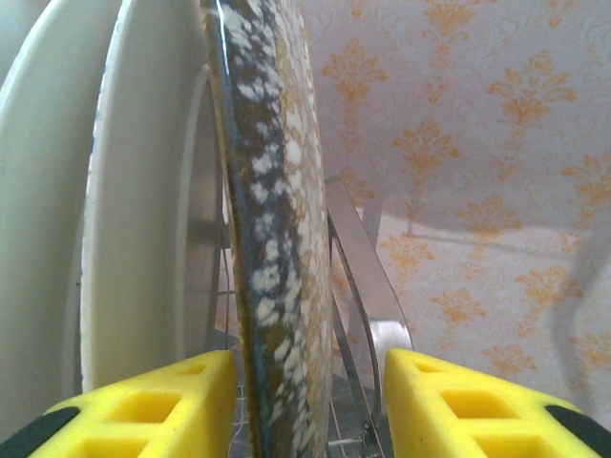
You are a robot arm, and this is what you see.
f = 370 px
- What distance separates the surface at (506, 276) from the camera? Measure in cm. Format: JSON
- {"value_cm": 38}
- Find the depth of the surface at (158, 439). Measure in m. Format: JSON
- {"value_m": 0.06}
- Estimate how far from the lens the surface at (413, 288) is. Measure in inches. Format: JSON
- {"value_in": 17}
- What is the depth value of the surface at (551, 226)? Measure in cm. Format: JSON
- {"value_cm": 33}
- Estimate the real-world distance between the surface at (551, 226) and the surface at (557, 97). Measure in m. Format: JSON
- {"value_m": 0.12}
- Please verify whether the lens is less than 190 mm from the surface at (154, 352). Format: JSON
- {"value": true}
